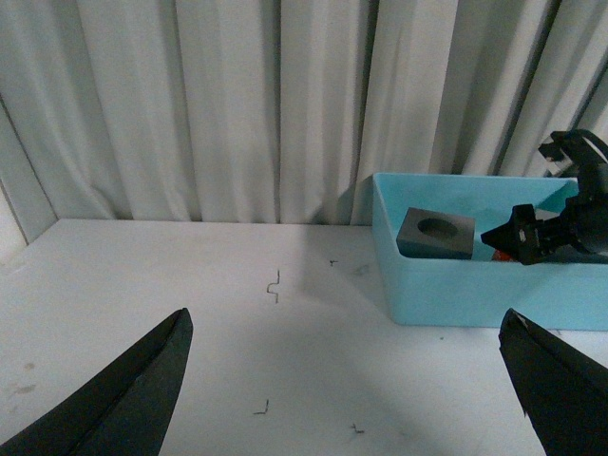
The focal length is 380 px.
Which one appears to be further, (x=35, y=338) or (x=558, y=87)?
(x=558, y=87)

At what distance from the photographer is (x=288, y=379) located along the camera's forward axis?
392 millimetres

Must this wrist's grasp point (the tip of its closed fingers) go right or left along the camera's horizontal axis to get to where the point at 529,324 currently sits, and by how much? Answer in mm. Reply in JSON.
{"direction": "right", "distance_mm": 46}

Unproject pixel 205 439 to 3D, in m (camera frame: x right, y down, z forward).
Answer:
(-0.088, 0.184, 0.337)

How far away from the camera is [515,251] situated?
0.404 m

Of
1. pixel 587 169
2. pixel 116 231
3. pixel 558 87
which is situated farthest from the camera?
pixel 116 231

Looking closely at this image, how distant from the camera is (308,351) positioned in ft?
1.389

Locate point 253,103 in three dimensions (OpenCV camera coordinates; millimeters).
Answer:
(-72, -185, 537)

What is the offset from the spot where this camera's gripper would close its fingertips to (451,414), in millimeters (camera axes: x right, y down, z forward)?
(132, 151, 257)

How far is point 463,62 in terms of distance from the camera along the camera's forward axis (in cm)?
52.0

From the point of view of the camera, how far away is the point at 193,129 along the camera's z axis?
1.820 feet

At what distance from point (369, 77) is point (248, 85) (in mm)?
167

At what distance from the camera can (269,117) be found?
0.552 meters

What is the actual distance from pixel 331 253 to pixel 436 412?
0.278m

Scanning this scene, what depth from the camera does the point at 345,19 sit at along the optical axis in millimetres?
476

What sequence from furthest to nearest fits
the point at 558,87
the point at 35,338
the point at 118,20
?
the point at 558,87, the point at 118,20, the point at 35,338

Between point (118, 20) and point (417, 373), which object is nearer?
point (417, 373)

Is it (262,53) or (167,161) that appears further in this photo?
(167,161)

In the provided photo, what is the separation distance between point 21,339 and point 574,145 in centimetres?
61.7

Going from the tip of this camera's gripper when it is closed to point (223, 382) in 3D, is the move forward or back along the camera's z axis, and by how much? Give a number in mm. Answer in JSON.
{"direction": "forward", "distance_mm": 286}

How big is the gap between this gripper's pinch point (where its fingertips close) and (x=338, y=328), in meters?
0.365

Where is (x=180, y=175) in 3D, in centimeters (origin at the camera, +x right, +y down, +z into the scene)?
(-20.0, -9.4, 61.1)

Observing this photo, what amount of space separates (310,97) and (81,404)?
50.7 centimetres

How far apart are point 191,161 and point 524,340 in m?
0.577

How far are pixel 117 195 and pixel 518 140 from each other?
64.7 cm

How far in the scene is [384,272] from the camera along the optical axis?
19.62 inches

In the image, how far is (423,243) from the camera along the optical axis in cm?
45.6
